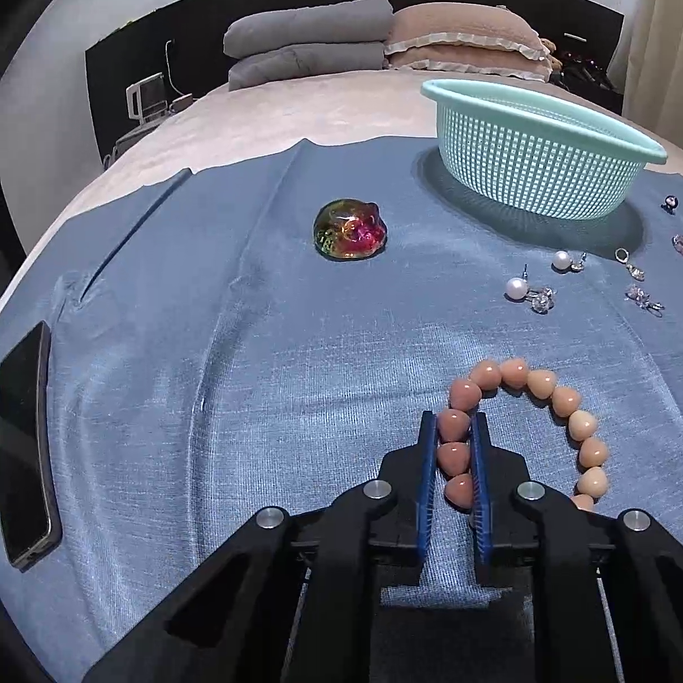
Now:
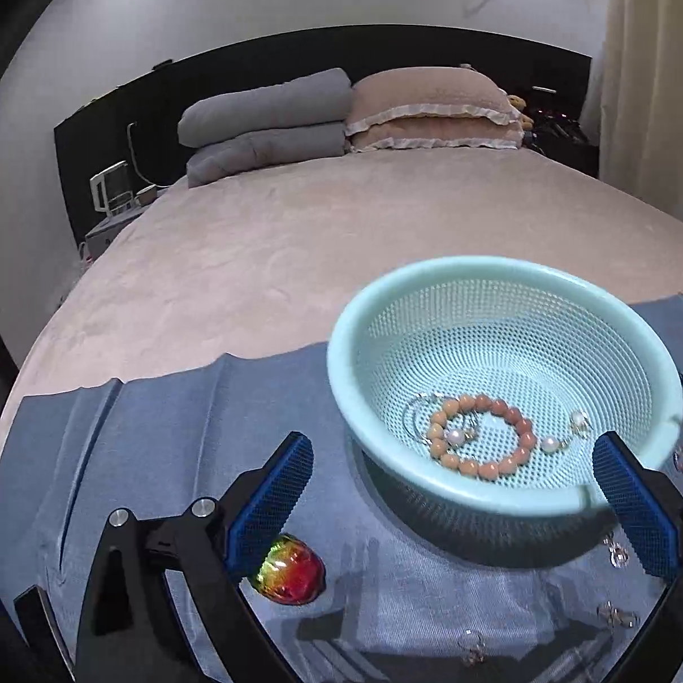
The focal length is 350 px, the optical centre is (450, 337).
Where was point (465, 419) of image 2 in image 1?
hidden
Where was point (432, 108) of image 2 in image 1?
[468, 37]
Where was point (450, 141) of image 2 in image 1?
[483, 68]
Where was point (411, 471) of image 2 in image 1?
[487, 105]
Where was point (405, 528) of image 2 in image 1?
[459, 214]
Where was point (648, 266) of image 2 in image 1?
hidden
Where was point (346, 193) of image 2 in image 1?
[391, 86]
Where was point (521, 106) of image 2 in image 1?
[551, 49]
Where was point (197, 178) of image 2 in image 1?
[240, 83]
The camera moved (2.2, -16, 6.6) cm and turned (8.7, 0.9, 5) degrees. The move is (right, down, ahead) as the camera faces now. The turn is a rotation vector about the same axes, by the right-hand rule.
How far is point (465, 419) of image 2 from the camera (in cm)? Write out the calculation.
In image 1: hidden, so can't triangulate
Depth ≈ 23.6 cm
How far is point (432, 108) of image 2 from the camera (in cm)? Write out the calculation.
In image 1: (468, 37)
Lens distortion: too large to triangulate
Depth ≈ 107.4 cm
